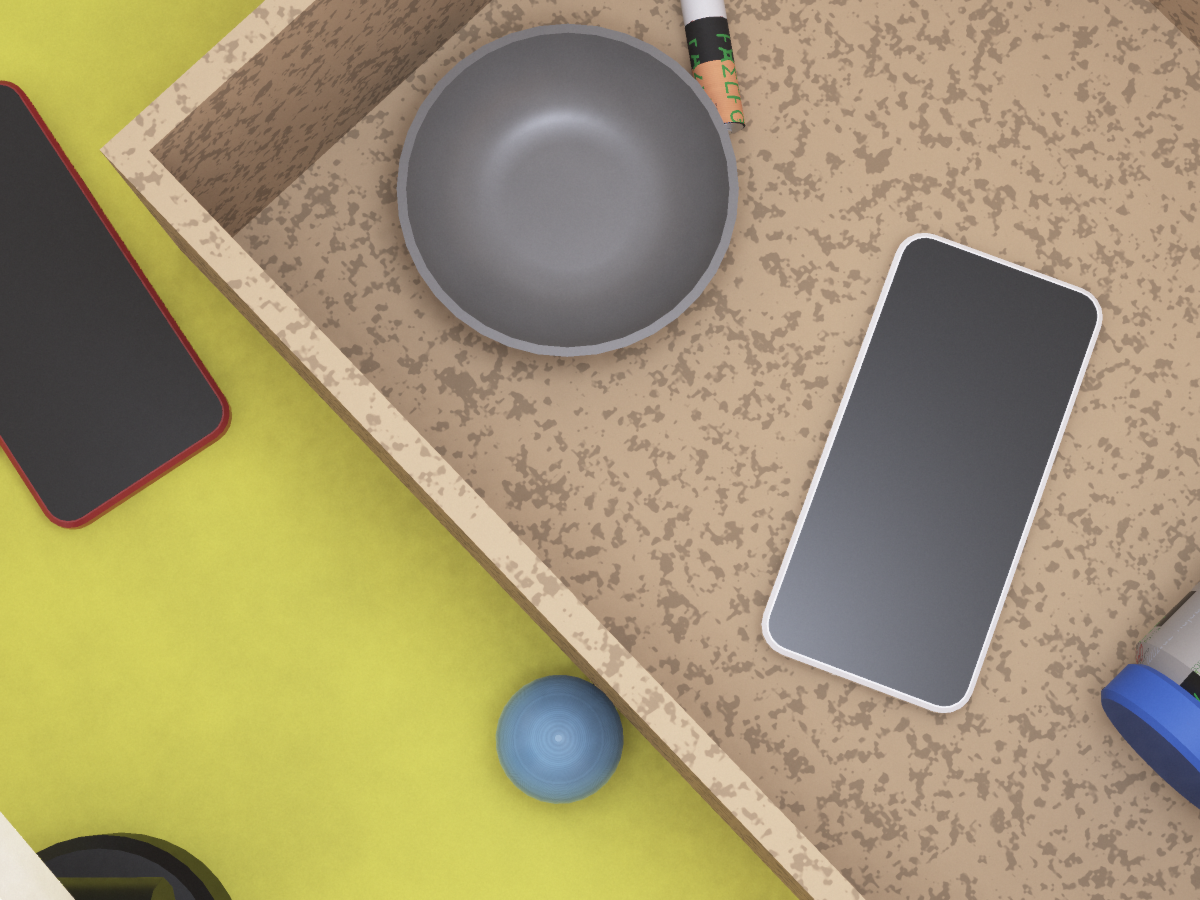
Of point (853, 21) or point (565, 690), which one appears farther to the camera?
point (853, 21)

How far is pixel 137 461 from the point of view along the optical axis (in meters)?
0.72

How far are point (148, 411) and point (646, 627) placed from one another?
17.5 cm

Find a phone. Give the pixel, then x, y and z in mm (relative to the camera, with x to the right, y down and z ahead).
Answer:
(932,473), at (106, 8, 717)

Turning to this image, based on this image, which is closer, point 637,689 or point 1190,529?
point 637,689

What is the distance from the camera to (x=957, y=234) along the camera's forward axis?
2.416 feet

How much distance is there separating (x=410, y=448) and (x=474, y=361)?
12.6 cm

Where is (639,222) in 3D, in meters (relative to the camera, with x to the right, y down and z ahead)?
(0.013, -0.074, 0.733)

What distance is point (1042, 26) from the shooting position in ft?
2.45

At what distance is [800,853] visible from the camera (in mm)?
593

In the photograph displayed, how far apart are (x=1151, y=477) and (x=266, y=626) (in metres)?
0.29

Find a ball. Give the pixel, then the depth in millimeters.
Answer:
(559,739), 677 millimeters

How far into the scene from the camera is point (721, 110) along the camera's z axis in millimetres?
728

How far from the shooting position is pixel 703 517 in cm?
72.3

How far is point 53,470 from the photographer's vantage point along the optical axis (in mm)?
720

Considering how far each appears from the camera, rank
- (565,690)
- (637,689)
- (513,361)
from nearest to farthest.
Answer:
1. (637,689)
2. (565,690)
3. (513,361)

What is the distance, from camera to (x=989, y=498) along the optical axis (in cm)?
71.6

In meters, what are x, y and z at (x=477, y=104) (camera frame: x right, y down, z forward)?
(-0.040, -0.112, 0.729)

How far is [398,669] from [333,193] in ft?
0.52
